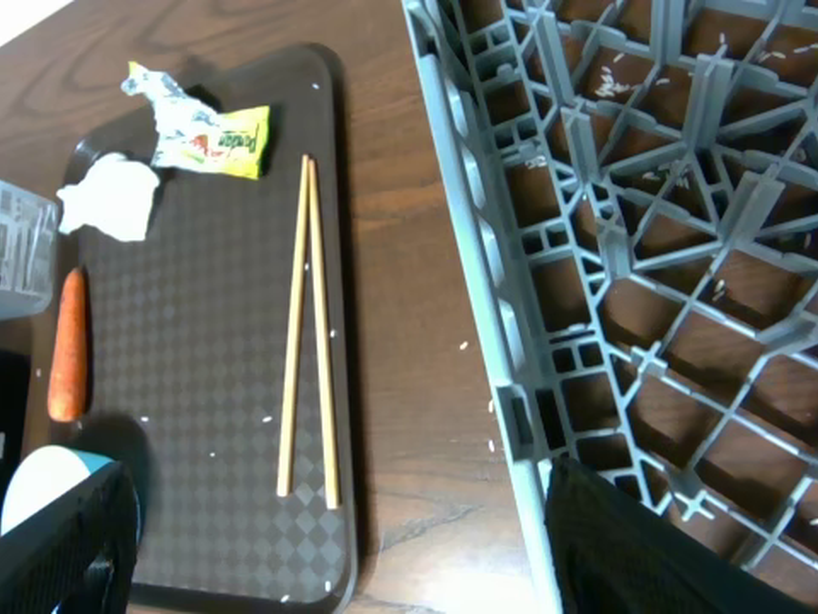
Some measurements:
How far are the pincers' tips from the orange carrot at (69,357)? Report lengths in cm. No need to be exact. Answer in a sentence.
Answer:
The distance from the fingertips to the orange carrot at (69,357) is 44 cm.
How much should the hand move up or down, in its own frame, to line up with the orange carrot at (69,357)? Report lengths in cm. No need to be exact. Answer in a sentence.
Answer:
The up/down offset of the orange carrot at (69,357) from the tool axis, in the gripper's frame, is 17 cm down.
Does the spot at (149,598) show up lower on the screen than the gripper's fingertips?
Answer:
Yes.
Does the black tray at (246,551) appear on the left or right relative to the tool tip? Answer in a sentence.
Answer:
Compared with the jaws, the black tray at (246,551) is off to the left.
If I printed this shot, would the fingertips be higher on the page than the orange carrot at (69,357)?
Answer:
No.
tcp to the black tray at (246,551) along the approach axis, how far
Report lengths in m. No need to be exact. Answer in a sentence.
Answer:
The approach depth from the fingertips to the black tray at (246,551) is about 0.20 m.
